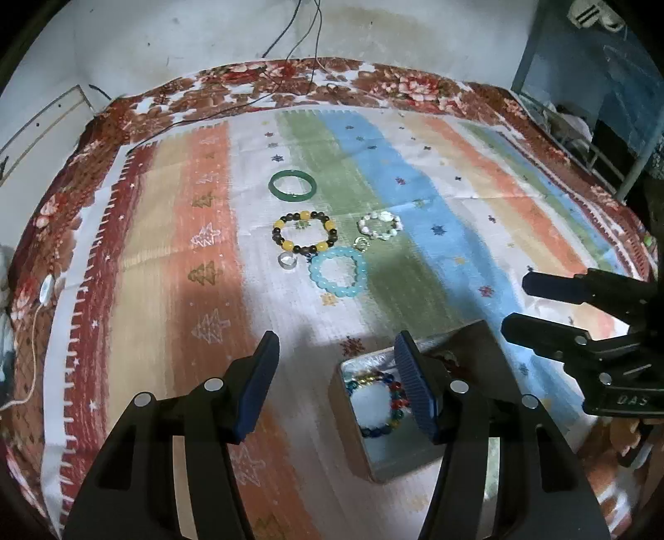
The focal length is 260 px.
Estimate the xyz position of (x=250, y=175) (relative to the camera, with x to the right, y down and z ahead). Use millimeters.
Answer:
(-142, -164, 383)

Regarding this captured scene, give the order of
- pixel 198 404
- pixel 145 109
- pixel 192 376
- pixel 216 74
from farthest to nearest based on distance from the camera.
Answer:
pixel 216 74 > pixel 145 109 > pixel 192 376 > pixel 198 404

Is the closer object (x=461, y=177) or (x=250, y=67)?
(x=461, y=177)

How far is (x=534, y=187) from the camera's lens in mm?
524

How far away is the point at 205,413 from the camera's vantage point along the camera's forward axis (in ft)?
0.201

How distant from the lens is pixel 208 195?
0.347 metres

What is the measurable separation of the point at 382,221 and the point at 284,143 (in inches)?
10.63

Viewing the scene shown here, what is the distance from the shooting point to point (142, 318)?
223mm

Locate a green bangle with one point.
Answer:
(293, 186)

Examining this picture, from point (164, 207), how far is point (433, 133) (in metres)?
0.651

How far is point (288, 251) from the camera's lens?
30.1cm

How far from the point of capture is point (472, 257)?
1.078ft

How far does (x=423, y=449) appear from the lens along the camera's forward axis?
0.609 ft

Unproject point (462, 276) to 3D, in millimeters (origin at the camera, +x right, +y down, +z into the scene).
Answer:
(167, 3, 307)

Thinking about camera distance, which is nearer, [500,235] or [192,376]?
[192,376]

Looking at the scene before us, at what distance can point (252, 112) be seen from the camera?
1.766 feet

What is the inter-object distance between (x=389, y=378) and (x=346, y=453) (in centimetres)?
8.2

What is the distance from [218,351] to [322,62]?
1013 millimetres
